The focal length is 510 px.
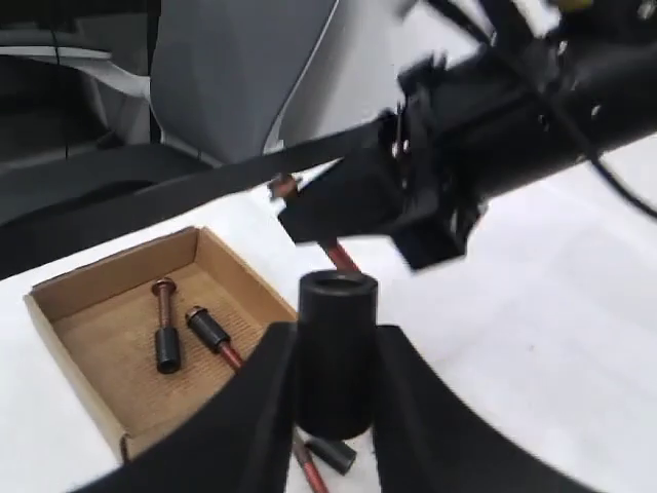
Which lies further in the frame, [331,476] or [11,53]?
[11,53]

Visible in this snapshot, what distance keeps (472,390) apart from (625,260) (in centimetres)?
31.3

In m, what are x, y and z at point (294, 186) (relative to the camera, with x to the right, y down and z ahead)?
(-0.016, -0.018, 0.236)

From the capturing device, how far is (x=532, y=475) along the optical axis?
0.207 ft

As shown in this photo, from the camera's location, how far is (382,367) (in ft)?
0.327

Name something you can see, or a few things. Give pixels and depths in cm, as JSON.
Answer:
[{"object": "black sleeve", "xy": [338, 339], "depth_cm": 10.2}, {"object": "cardboard box", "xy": [114, 267], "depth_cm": 42.9}]

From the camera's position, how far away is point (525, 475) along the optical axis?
0.063 meters

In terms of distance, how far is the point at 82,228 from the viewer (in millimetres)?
507

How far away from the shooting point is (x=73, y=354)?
388 millimetres

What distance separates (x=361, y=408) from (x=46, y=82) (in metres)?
2.216

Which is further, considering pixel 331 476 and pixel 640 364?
pixel 640 364

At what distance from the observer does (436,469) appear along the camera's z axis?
64mm

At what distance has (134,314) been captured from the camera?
16.85 inches

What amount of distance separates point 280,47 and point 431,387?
86.5 cm

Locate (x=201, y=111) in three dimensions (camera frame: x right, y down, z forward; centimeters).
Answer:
(-26.3, -23.4, 104.9)

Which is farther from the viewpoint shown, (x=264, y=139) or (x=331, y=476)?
(x=264, y=139)

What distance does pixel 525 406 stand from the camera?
0.419 m

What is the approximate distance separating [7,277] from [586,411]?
503mm
